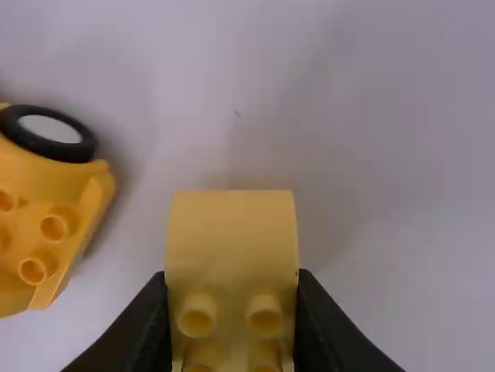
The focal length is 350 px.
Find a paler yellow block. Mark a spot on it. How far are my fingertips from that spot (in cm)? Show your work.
Where the fingertips would meet: at (234, 290), depth ≈ 9.5 cm
Paler yellow block: at (231, 261), depth ≈ 7.8 cm
Forward = object depth − fingertip depth = 7.8 − 9.5 = -1.7 cm
Right of the fingertips ≈ -0.1 cm
Down from the fingertips ≈ -1.3 cm
Total distance = √(forward² + right² + down²) = √((-1.7)² + (-0.1)² + (-1.3)²) = 2.1 cm
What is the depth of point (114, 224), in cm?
11.9
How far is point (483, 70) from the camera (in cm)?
9.5
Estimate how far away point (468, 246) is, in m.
0.11
